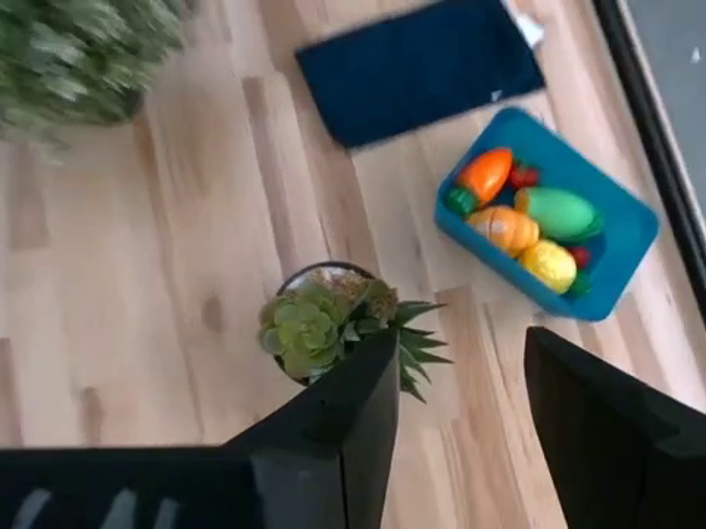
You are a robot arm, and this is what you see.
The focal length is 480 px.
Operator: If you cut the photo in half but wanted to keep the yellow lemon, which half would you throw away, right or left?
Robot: left
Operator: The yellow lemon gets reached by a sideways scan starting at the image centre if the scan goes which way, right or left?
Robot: right
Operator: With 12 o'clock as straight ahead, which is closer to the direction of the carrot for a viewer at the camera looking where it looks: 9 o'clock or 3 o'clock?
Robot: 3 o'clock
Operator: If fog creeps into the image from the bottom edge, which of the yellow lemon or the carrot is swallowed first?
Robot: the yellow lemon
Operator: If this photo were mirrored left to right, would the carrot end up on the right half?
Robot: no
